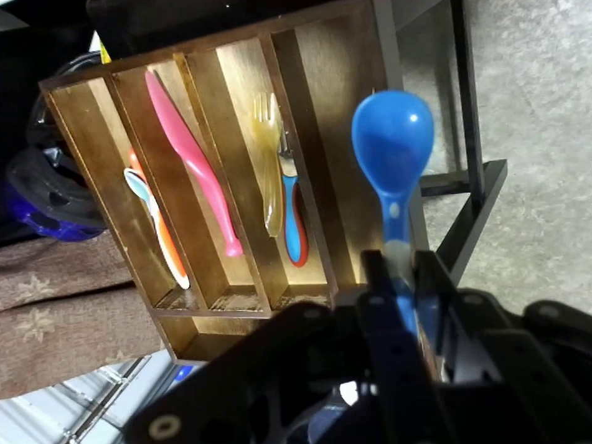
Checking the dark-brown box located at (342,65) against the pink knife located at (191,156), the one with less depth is the dark-brown box.
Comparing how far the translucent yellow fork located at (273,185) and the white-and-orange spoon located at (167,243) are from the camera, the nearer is the translucent yellow fork.
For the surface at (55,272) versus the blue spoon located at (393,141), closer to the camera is the blue spoon located at (393,141).
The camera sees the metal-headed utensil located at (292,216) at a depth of 39 cm.
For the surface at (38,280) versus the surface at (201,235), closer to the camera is the surface at (201,235).
